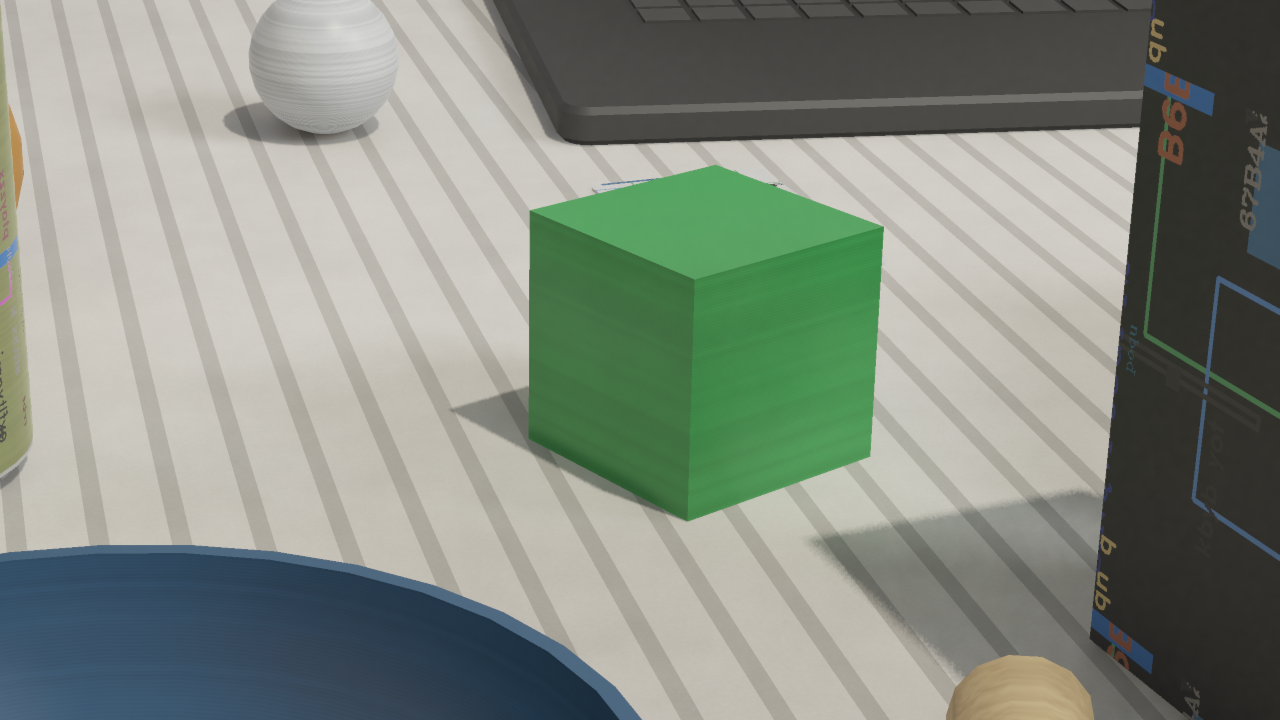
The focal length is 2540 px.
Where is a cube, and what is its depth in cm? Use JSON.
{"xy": [703, 337], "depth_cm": 51.4}
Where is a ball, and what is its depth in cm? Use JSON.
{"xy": [323, 62], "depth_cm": 74.6}
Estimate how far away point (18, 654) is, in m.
0.401
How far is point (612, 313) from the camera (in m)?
0.530
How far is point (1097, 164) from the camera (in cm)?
76.1
